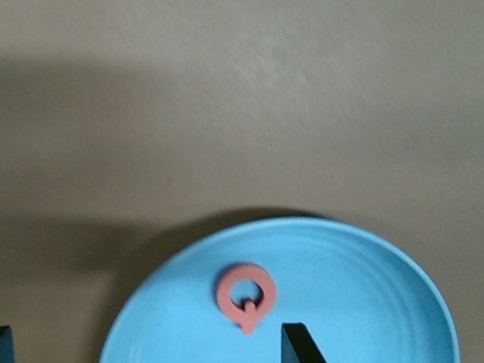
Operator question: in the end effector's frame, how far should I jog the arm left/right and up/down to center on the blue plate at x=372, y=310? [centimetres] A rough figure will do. Move the gripper 12 cm right and 3 cm down.
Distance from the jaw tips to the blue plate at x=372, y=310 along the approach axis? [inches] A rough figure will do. It's 3 in.
